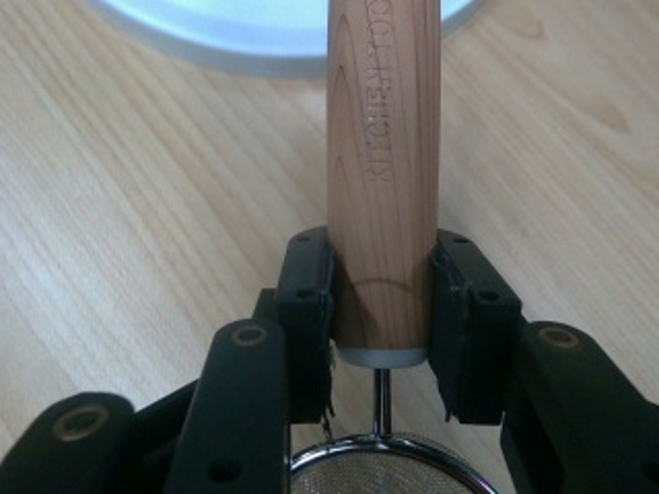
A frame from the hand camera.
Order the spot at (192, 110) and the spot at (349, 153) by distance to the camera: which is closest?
The spot at (349, 153)
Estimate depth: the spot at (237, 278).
149 millimeters
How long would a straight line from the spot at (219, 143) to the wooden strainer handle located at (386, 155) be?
86 millimeters
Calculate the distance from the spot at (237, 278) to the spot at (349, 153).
72 millimeters
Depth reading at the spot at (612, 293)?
163 millimeters
